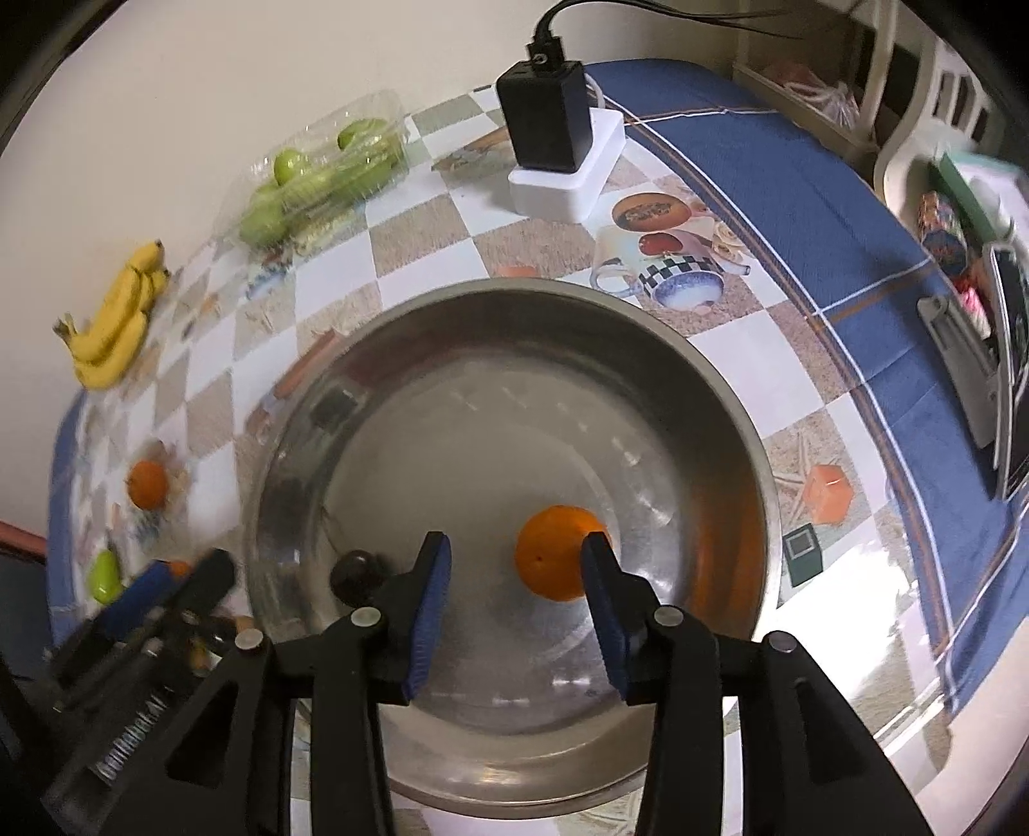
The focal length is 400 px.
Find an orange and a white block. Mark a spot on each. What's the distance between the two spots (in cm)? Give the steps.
Orange: at (548, 546), depth: about 13.4 cm
White block: at (548, 195), depth: about 19.8 cm
Gap across the image: about 18.0 cm
Depth gap = 19.8 - 13.4 = 6.4 cm
Total distance = sqrt(gap across the image^2 + depth gap^2) = sqrt(18.0^2 + 6.4^2) = 19.1 cm
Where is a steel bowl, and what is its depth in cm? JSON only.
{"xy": [483, 404], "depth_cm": 18.6}
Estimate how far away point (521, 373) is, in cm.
18.5
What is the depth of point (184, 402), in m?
0.244
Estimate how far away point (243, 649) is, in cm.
5.9
